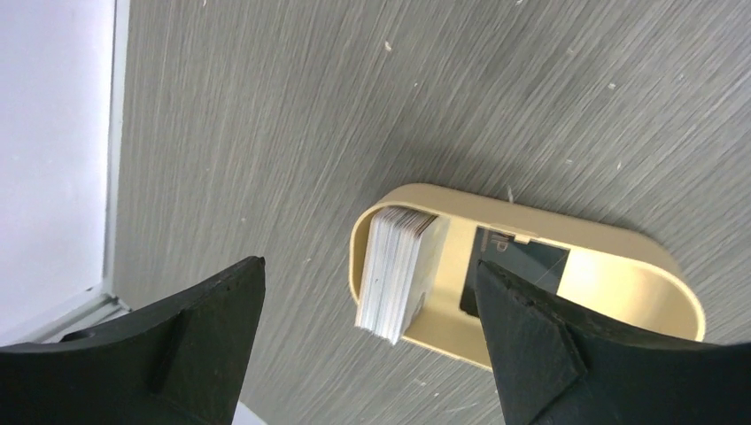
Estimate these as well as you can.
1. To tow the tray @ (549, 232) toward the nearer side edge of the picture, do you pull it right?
yes
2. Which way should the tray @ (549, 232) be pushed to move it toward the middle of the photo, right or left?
left
